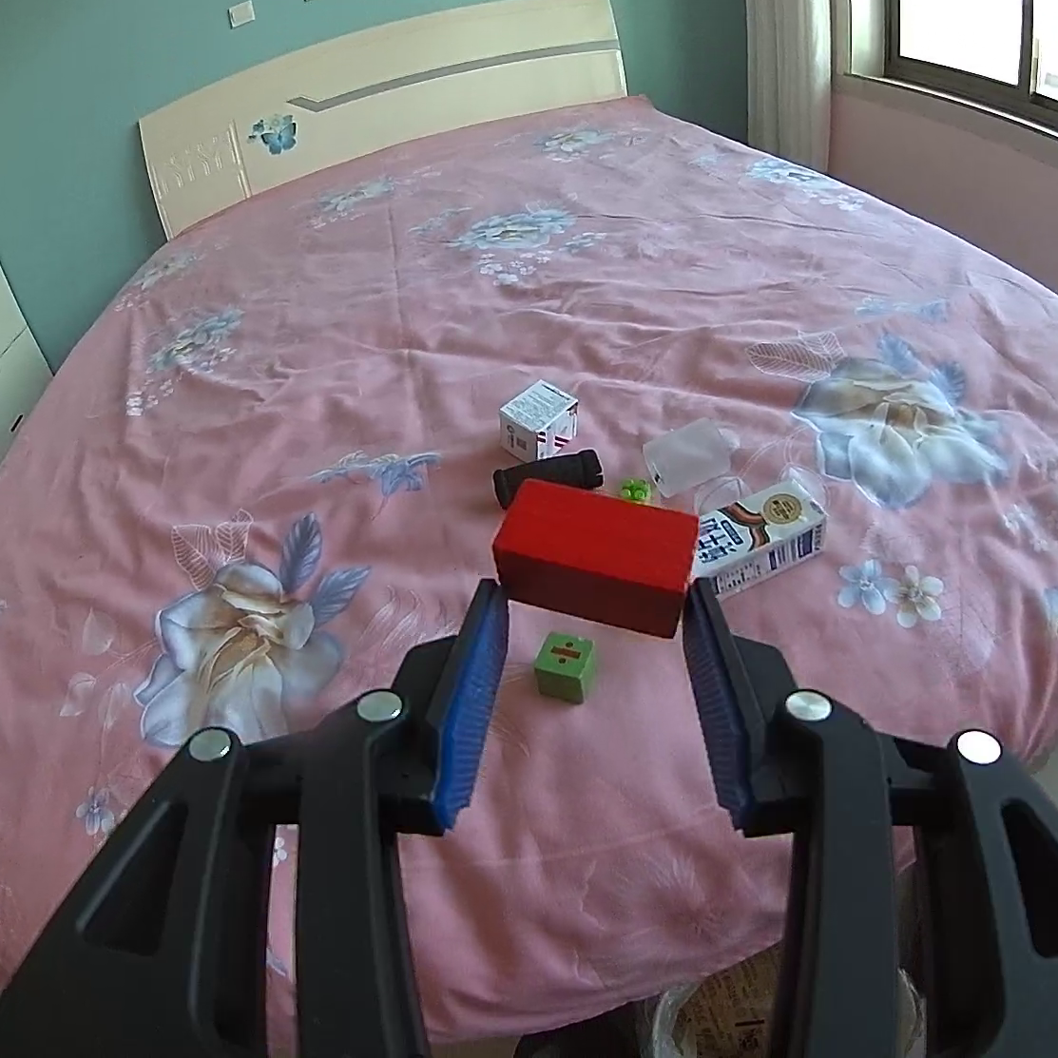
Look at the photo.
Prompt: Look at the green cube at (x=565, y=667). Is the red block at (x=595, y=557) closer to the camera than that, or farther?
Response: closer

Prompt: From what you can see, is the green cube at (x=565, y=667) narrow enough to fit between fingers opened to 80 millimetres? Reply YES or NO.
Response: YES

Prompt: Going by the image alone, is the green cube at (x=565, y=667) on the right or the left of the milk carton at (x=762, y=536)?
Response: left

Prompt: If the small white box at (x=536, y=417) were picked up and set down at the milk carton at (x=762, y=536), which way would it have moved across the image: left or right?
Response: right

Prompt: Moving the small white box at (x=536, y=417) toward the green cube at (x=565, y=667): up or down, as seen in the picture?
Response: down

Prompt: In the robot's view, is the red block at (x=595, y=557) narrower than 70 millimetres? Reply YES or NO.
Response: YES

